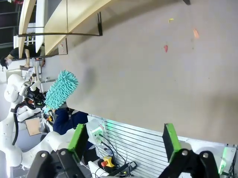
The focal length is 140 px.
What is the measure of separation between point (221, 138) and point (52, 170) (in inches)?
16.54

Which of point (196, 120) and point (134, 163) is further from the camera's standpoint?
point (134, 163)

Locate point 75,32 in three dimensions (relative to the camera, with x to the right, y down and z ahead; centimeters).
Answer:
(-29.7, -39.1, 79.5)

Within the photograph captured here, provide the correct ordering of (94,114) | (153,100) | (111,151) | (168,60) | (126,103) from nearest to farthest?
(168,60) < (153,100) < (126,103) < (94,114) < (111,151)

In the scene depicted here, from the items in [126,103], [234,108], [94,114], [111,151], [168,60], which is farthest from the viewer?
[111,151]

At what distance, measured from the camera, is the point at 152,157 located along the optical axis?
70.9 cm

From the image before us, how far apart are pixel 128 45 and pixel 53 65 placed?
10.899ft

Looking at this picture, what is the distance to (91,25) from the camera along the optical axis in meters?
0.674

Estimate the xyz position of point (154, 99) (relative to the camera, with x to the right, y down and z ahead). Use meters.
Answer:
(0.119, 0.028, 0.474)

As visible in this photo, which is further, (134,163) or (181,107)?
(134,163)

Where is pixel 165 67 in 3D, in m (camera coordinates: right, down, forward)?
(0.146, -0.081, 0.424)

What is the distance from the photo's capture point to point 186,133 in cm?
39.0

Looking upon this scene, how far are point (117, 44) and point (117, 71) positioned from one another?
12.0cm

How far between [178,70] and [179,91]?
0.218 feet

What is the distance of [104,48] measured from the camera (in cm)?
63.0

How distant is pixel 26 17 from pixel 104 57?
423mm

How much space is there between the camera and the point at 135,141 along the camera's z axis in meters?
0.808

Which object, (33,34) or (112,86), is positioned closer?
(33,34)

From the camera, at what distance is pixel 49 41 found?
2.299 feet

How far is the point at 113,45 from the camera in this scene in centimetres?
58.2

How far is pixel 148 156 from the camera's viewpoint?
729 millimetres

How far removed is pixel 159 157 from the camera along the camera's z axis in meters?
0.675

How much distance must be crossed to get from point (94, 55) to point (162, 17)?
422 mm
